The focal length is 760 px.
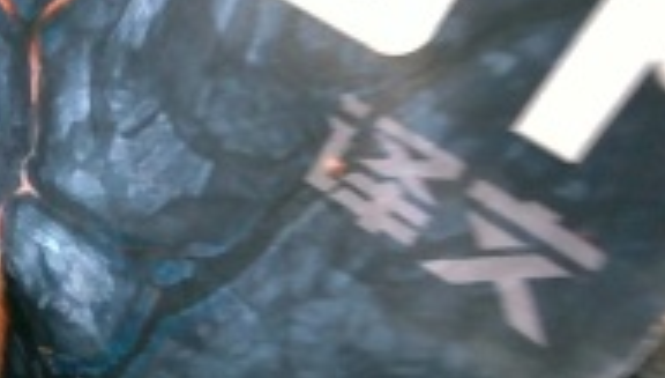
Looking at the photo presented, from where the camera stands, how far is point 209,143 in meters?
0.089

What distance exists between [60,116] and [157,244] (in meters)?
0.022

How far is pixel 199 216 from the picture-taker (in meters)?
0.089

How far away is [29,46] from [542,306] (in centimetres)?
7.0

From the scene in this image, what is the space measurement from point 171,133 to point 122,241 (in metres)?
0.015

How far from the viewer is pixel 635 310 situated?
0.078 metres

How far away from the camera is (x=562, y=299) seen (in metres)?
0.080

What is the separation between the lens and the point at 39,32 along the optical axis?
3.76 inches

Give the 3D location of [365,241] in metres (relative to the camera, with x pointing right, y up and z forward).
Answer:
(0.003, -0.006, 0.084)

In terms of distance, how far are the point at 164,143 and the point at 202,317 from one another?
0.85 inches

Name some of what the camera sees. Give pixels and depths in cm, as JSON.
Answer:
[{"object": "cover", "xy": [143, 192], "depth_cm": 9.2}]

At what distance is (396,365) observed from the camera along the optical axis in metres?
0.082

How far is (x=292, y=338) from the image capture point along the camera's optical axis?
0.086 m

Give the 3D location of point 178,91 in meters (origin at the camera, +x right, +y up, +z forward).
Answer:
(-0.018, 0.012, 0.090)

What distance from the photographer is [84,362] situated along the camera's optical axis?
0.096 metres
